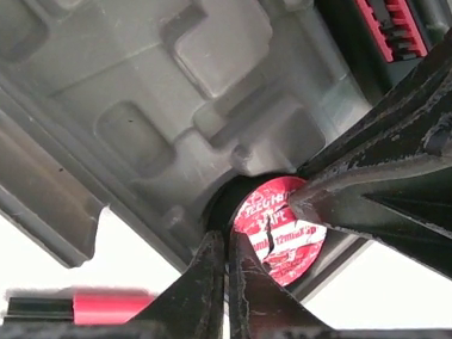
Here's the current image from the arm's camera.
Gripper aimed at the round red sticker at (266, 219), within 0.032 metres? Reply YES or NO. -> YES
